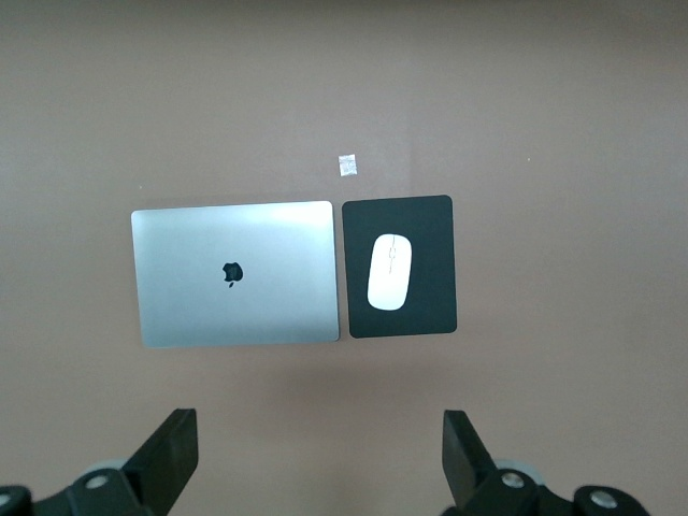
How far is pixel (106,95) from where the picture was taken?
approx. 24.2 inches

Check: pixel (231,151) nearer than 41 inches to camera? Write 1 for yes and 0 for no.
1

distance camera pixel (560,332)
approx. 24.8 inches

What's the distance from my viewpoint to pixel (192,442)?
approx. 5.8 inches

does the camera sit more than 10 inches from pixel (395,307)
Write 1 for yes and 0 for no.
1

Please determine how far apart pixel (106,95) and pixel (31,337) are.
approx. 15.5 inches

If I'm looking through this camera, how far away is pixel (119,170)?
approx. 24.5 inches

